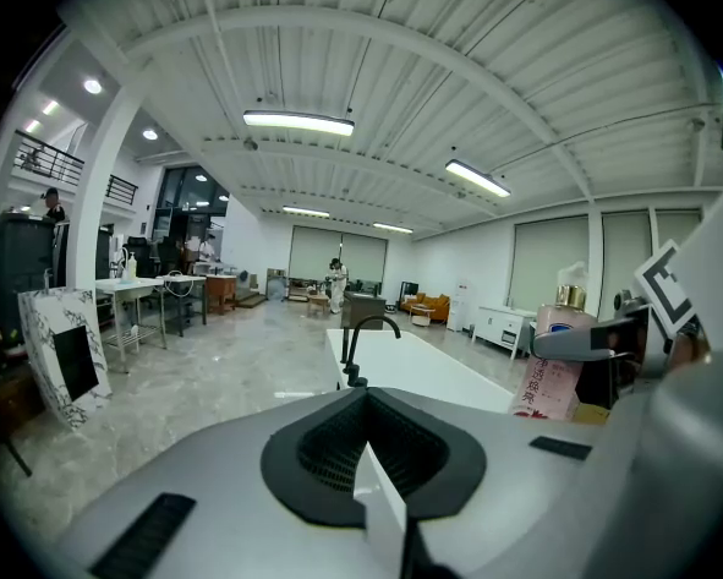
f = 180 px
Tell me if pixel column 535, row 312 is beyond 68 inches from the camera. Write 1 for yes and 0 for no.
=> 1
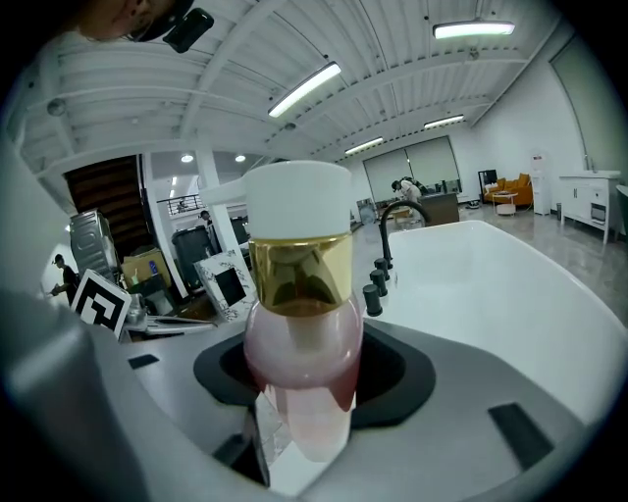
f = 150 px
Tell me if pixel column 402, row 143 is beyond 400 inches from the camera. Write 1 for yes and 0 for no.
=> 0
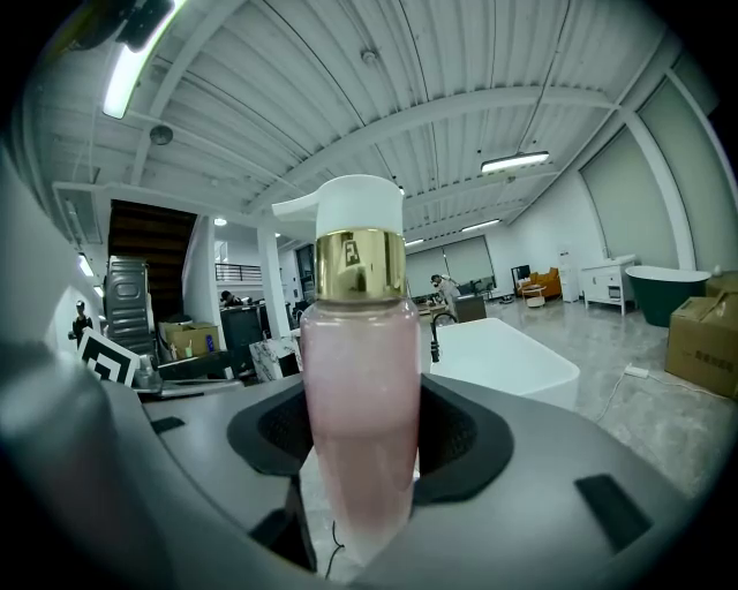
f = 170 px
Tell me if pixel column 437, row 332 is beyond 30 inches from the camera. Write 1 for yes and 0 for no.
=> 1
